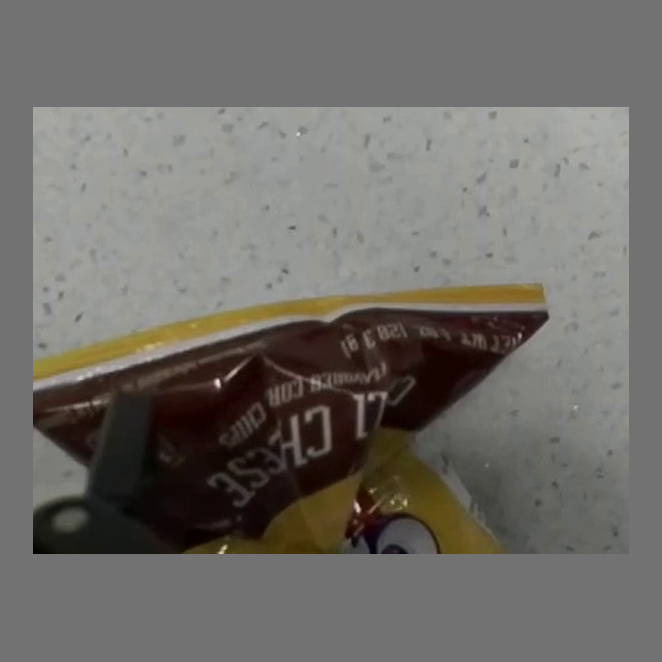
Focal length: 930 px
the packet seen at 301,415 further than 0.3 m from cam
Nope.

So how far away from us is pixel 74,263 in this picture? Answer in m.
0.24 m.

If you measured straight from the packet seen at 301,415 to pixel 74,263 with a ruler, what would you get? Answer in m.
0.08 m.

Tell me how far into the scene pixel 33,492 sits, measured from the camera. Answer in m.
0.25 m.

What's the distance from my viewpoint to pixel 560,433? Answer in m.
0.28 m.

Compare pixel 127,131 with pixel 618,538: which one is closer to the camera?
Pixel 127,131.

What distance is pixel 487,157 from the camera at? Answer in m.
0.25 m.

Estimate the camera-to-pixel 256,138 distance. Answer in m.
0.24 m.

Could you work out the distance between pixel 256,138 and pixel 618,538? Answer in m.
0.16 m.

